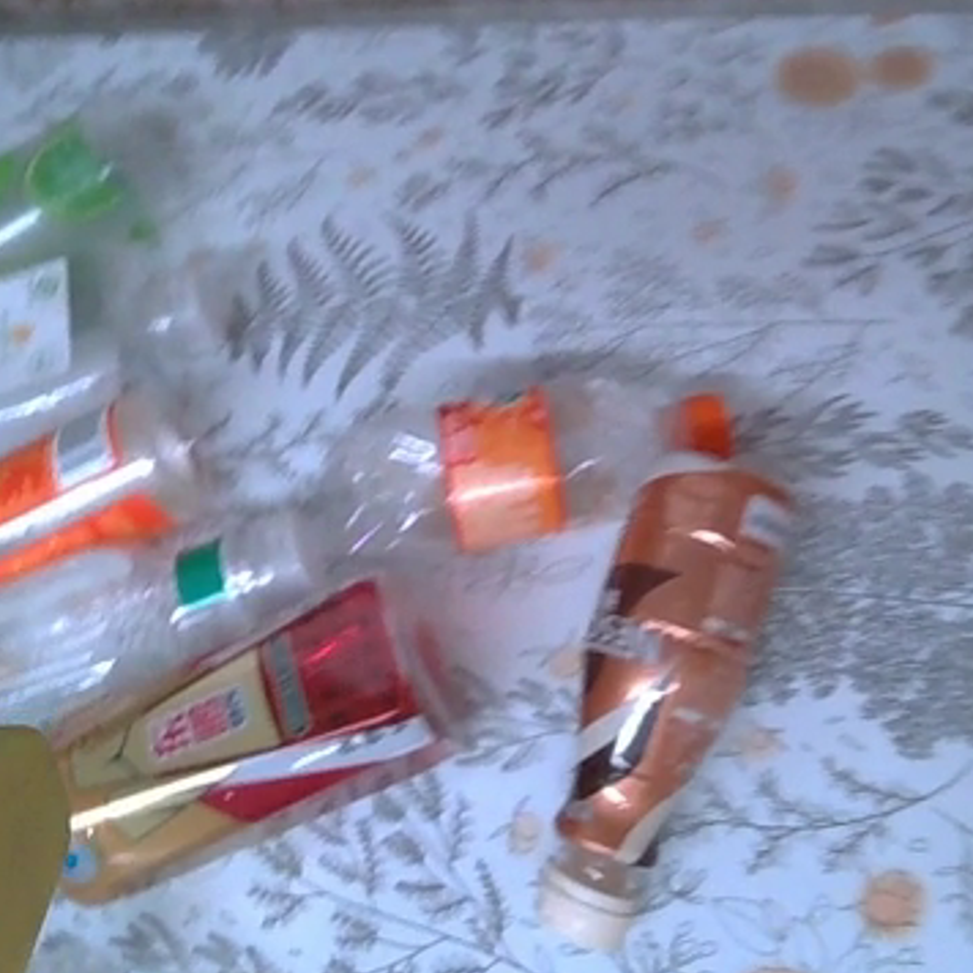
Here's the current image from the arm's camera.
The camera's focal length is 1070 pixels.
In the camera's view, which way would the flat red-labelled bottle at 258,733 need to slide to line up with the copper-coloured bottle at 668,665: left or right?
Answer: right
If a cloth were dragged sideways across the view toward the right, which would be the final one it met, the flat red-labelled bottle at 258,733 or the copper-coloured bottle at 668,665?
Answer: the copper-coloured bottle
